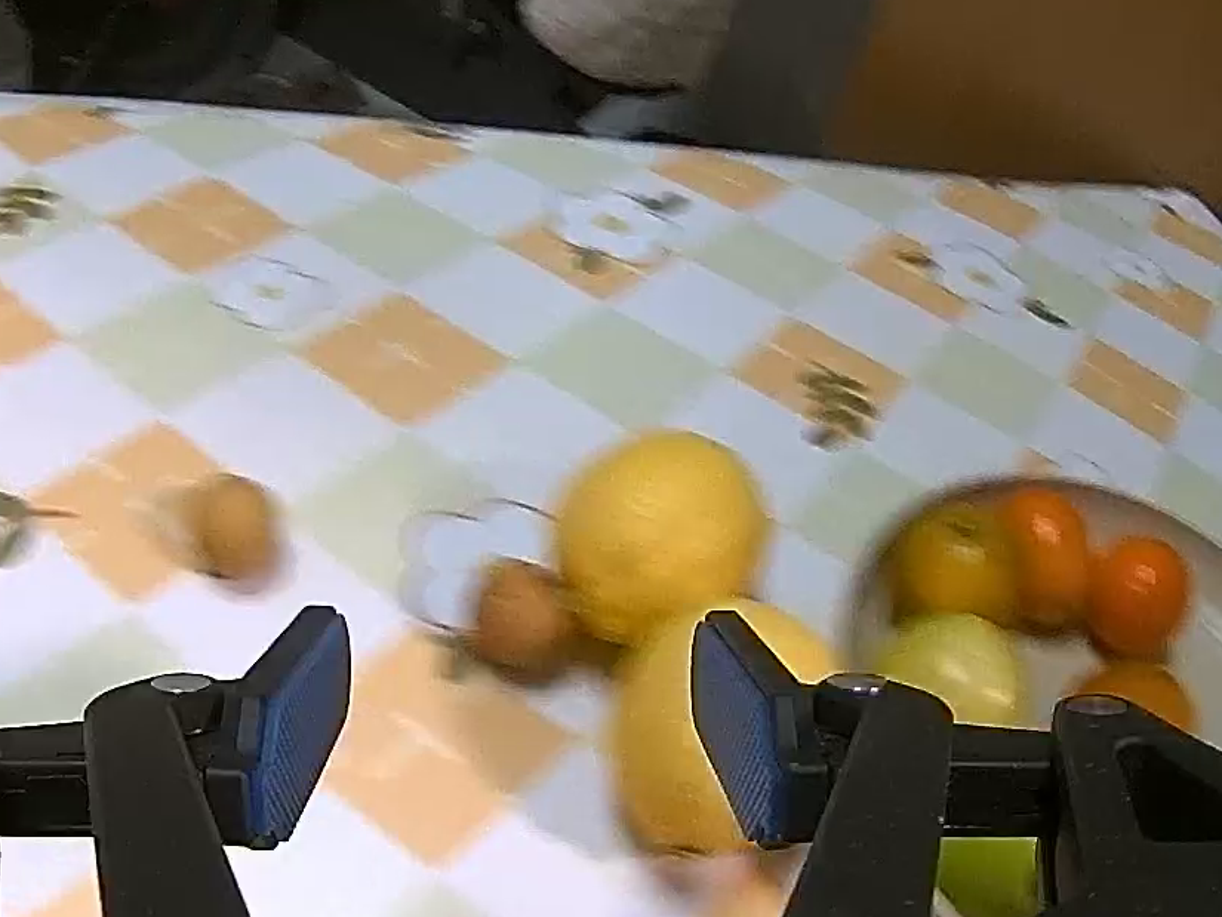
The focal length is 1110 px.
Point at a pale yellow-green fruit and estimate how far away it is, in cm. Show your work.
Pixel: (659, 531)
Opposite edges: (560, 574), (753, 483)
Apparent size = √((753 − 560)² + (574 − 483)²) = 213 px
Physical size ≈ 5.7 cm
Distance from the camera = focal length × physical size ÷ apparent size = 1110 × 5.7 ÷ 213 = 29.7 cm
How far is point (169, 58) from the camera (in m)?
1.268
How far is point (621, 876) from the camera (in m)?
0.250
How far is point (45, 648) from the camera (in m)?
0.271
